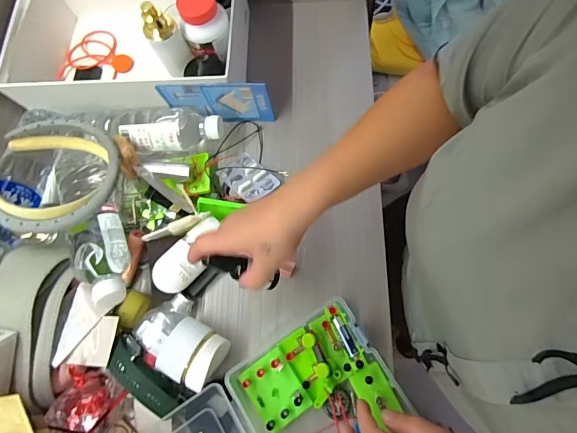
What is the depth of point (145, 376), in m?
0.42
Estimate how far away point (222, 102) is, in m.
0.54
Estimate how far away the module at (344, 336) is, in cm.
46.9
